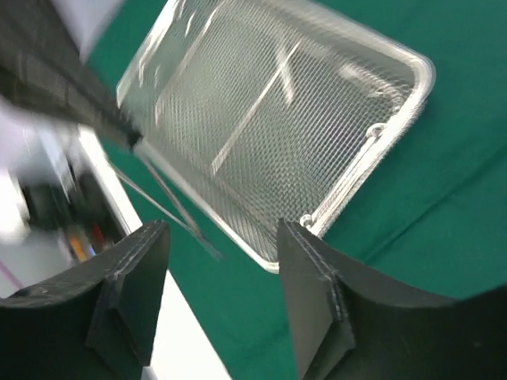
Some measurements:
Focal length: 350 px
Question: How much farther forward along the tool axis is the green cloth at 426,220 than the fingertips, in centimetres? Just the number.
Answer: 11.3

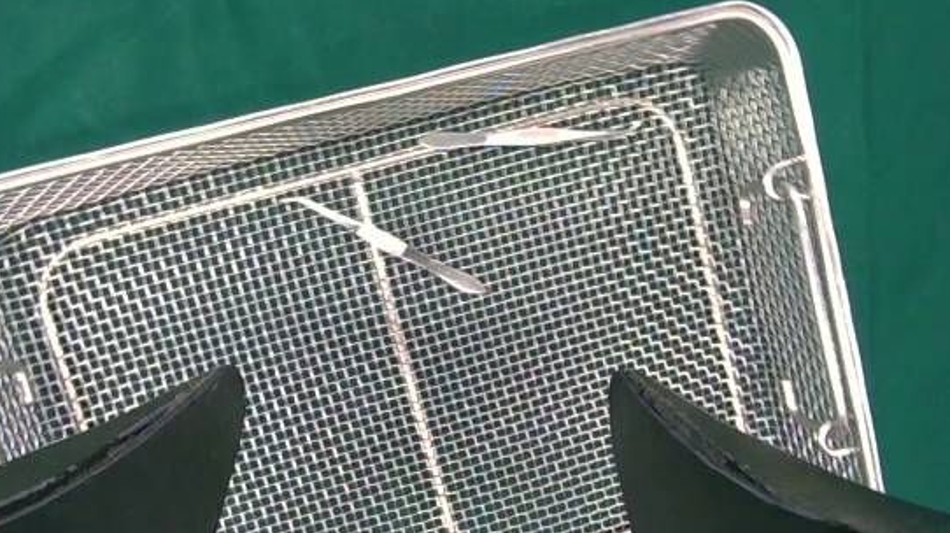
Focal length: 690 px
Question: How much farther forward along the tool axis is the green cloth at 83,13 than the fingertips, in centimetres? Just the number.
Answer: 20.1

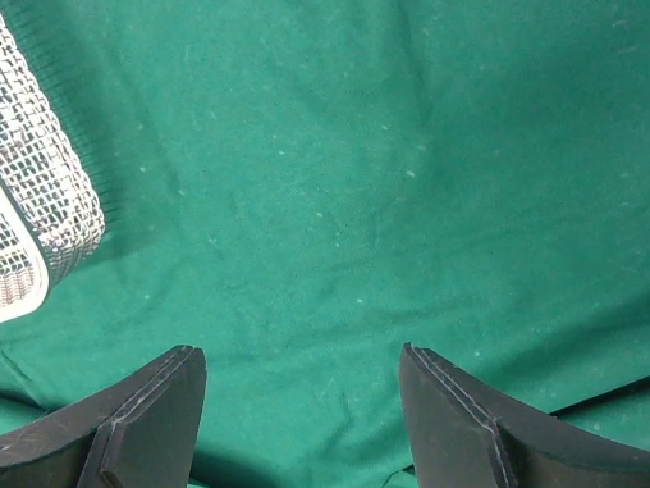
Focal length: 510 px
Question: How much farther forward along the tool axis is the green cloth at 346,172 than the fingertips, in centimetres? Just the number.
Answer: 11.0

